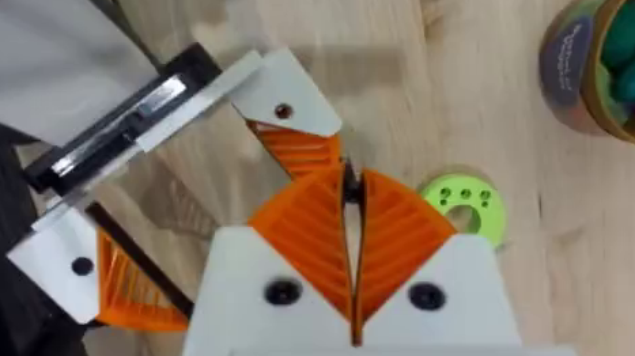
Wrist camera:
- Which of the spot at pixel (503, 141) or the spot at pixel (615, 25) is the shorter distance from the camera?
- The spot at pixel (615, 25)
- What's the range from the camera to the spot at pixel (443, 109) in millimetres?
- About 447 mm
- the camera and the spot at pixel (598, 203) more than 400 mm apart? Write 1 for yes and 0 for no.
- 1
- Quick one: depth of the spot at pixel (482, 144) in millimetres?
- About 457 mm
